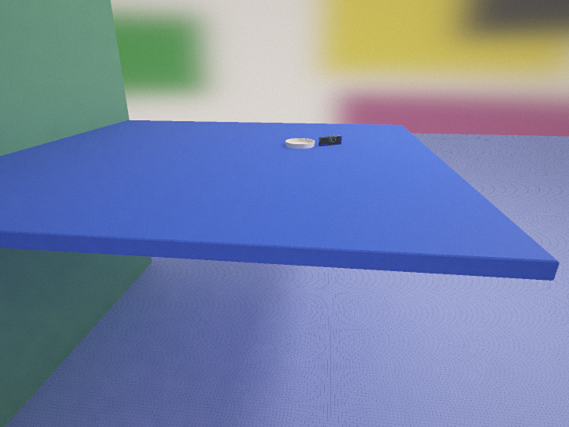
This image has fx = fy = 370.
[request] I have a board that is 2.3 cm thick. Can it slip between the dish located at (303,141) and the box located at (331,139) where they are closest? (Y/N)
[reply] N
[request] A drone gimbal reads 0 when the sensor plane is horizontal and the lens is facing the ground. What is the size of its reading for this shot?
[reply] 68 degrees
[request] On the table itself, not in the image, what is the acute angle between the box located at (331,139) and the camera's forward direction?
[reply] 63 degrees
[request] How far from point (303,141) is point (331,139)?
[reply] 9.3 cm
